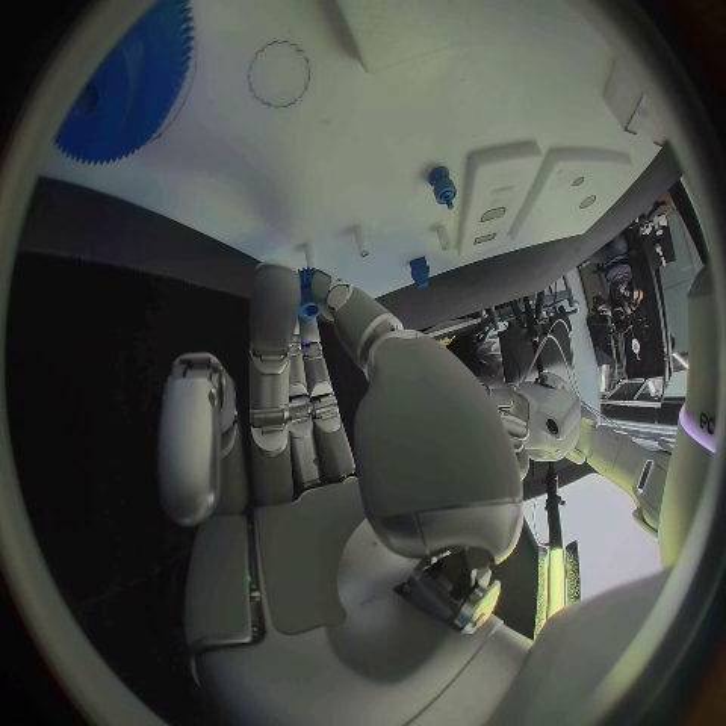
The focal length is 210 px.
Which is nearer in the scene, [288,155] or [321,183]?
[288,155]

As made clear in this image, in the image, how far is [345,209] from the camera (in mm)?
120

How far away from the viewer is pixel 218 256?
0.130 m

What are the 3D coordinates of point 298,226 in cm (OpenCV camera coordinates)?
(-4.0, -7.4, 12.3)

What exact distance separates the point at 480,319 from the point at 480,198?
1496mm

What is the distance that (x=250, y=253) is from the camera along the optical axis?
0.131m

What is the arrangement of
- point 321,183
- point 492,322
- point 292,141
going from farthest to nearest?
point 492,322 > point 321,183 > point 292,141

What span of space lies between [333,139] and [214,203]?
0.227ft

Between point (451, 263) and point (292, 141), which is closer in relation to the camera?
point (292, 141)

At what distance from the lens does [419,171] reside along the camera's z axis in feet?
0.325

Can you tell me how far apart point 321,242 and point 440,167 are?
3.77 inches

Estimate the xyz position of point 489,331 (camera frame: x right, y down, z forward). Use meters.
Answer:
(0.935, -0.175, 1.267)

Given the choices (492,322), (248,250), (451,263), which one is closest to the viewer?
(248,250)

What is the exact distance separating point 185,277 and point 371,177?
16.2cm

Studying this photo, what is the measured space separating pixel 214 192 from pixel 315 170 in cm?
5.5

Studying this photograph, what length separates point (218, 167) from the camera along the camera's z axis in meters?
0.065

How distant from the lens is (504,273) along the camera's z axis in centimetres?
28.8

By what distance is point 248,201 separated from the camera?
9.2 centimetres

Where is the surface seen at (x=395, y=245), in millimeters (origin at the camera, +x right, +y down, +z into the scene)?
(35, -86, 174)

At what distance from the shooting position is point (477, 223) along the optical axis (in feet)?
0.463

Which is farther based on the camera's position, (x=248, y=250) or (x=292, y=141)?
(x=248, y=250)

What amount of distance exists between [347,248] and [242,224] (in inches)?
3.40

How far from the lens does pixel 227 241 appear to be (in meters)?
0.112
